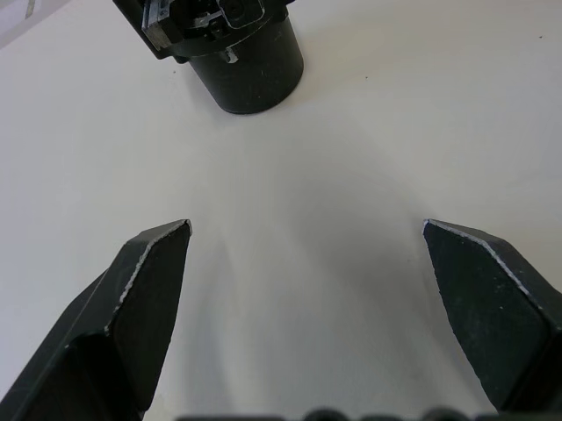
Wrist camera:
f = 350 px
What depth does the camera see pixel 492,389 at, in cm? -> 6.9 centimetres
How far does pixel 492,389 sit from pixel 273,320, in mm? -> 64 millimetres
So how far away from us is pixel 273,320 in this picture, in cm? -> 11.5 centimetres
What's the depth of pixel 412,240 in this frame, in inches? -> 4.3 inches
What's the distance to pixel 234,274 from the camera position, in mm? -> 128 millimetres
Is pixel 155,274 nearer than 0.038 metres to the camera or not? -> no
